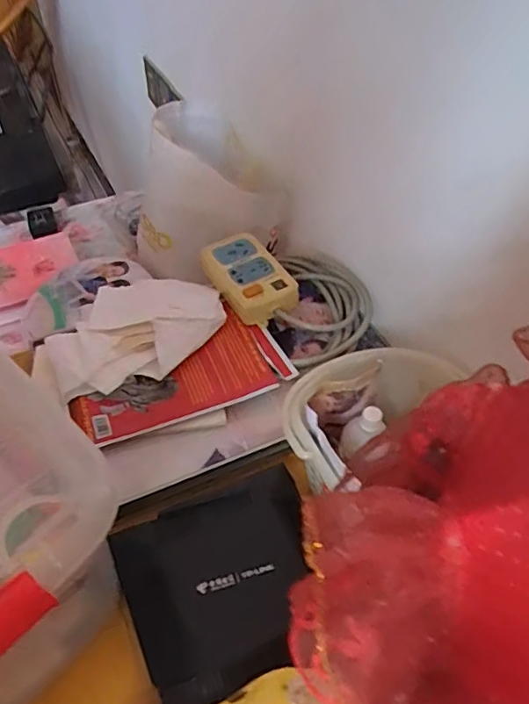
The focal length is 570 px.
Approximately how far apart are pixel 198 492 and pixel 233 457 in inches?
1.88

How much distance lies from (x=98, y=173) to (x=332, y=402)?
1.983 m

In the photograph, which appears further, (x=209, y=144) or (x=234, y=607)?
(x=209, y=144)

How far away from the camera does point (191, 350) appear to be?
0.624 m

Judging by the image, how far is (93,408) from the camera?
57.2 centimetres

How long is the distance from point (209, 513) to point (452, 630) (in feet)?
1.122

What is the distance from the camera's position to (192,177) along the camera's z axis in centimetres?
80.5

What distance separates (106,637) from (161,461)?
6.19 inches

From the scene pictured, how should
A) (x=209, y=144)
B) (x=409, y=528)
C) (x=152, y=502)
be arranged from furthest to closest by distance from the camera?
(x=209, y=144) → (x=152, y=502) → (x=409, y=528)

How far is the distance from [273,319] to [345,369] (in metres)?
0.172

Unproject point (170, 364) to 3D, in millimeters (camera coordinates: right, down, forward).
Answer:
(-101, 14, 609)

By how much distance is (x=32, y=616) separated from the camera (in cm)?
31.7

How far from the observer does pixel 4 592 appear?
30.3cm

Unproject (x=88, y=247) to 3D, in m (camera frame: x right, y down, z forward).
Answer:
(-0.353, -0.209, 1.137)

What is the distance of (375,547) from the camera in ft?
0.651

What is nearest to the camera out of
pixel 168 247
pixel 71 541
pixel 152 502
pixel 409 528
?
pixel 409 528

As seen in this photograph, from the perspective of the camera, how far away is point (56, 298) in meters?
0.871

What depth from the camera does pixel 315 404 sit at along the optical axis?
512 mm

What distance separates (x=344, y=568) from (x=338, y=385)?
29.7cm

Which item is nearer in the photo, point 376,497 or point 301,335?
point 376,497

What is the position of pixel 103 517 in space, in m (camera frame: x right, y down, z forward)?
(-0.101, 0.103, 0.353)

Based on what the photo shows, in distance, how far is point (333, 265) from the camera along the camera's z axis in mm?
723

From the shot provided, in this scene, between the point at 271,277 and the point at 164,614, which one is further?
the point at 271,277
